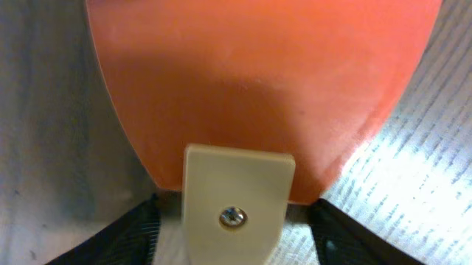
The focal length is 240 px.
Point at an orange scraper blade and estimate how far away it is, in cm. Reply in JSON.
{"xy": [276, 76], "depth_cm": 7.5}
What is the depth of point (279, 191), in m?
0.08
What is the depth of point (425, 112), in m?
0.09
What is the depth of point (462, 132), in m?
0.09
